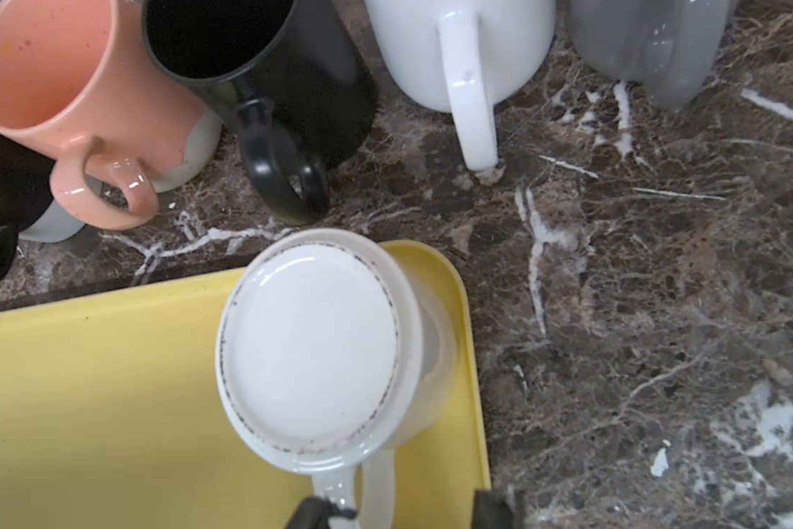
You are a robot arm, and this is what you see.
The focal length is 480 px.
To touch the white mug at (338, 347), would the camera have to travel farther than the black mug at (243, 31) is from it?
=> No
Dragging both straight at the camera, does the black mug at (243, 31) reach it after the white mug at (338, 347)?
=> Yes
